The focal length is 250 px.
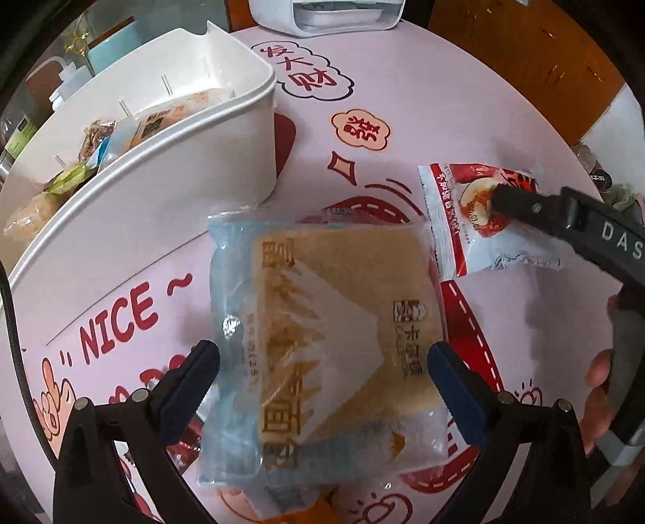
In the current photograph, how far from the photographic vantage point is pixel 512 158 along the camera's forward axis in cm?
18.8

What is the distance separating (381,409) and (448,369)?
0.108 feet

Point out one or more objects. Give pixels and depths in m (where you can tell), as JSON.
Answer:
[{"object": "white bin", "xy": [169, 181], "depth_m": 0.090}, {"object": "orange pack", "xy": [302, 514]}, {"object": "pink table", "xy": [464, 101], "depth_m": 0.213}, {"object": "bread pack", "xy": [323, 335], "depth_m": 0.103}, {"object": "red wrapper", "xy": [188, 443], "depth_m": 0.107}]

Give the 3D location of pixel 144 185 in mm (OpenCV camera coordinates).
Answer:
(-75, -38, 82)

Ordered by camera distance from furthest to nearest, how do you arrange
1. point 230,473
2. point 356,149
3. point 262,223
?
point 356,149 → point 262,223 → point 230,473

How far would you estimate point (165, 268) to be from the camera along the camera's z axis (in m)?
0.143

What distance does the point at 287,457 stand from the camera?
84mm

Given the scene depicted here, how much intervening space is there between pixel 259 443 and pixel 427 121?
10.92 inches

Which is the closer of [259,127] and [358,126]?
[259,127]

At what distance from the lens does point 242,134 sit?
90 mm

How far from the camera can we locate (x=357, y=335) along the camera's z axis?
0.104m

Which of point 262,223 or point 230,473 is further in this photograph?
point 262,223

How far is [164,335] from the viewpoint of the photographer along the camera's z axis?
0.130 metres

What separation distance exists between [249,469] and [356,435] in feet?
0.171

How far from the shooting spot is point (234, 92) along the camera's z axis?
0.510ft

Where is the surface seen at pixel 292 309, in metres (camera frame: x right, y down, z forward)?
(-0.012, 0.016, 0.107)

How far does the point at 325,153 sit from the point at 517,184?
14.0cm

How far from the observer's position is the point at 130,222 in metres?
0.095
